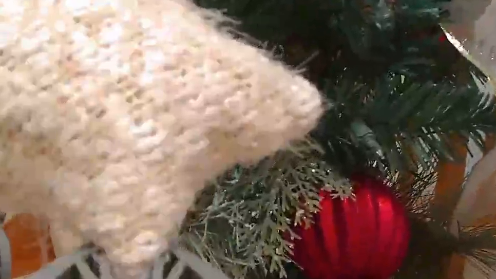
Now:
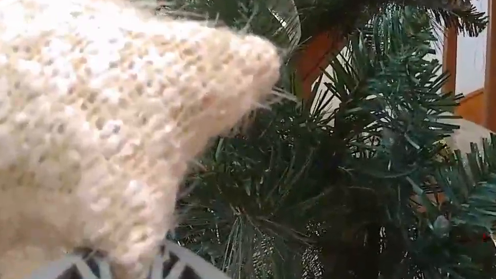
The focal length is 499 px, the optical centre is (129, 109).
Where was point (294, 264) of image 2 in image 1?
hidden
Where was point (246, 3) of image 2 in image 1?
out of view
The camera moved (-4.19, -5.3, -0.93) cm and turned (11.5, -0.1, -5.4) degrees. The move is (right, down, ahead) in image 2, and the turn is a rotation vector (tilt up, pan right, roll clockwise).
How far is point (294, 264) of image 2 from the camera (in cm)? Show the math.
Same point in image 1: hidden, so can't triangulate
Depth by eye ≈ 31.3 cm
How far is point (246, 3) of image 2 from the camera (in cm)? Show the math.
Same point in image 1: out of view, so can't triangulate
Depth by eye ≈ 43.8 cm
